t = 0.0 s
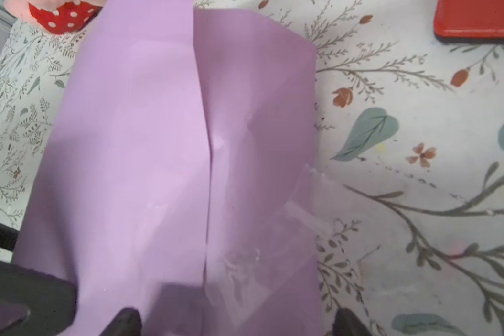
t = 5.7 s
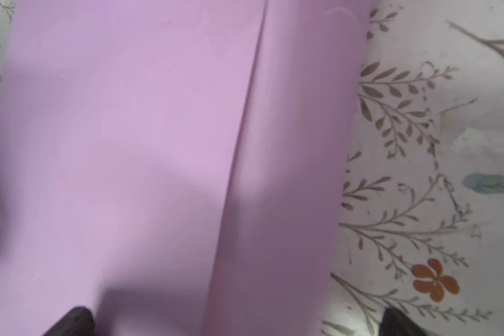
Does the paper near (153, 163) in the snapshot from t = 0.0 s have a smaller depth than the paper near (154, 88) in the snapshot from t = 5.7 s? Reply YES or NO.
NO.
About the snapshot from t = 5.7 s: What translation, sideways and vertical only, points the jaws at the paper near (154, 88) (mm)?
Left: 21 mm / up: 61 mm.
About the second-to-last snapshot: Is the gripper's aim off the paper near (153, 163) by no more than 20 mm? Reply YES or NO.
NO.
